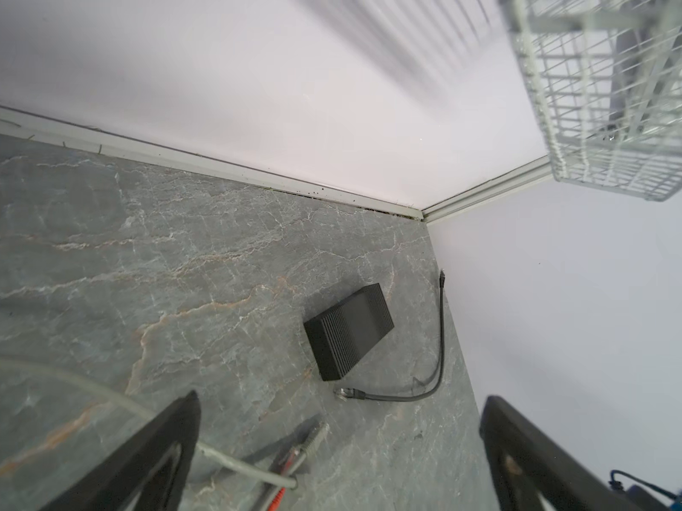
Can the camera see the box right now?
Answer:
yes
